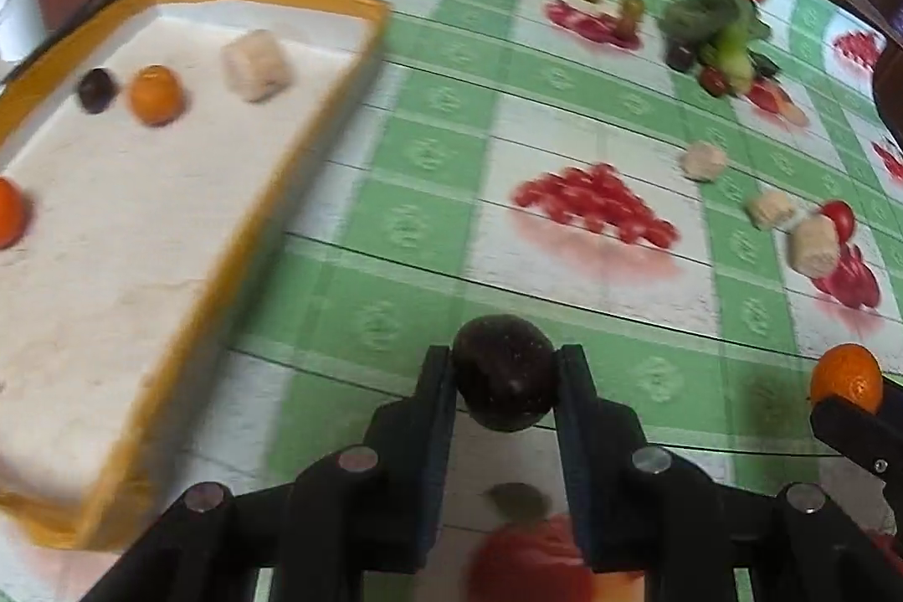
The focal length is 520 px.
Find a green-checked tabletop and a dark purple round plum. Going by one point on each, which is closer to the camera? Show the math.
Green-checked tabletop: pixel (427, 154), depth ≈ 26.2 cm
Dark purple round plum: pixel (504, 382), depth ≈ 10.8 cm
Depths: 10.8 < 26.2
Answer: dark purple round plum
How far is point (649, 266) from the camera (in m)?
0.256
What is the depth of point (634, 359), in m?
0.221
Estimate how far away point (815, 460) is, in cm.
20.8
